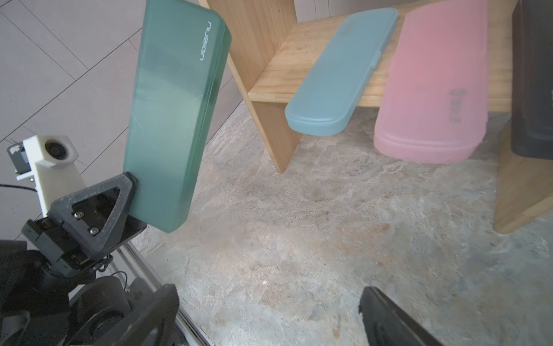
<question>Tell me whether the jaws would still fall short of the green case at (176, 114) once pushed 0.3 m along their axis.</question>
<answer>no</answer>
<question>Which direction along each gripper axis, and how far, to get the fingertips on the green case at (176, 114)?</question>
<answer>left 8.9 cm, up 6.0 cm, forward 12.9 cm</answer>
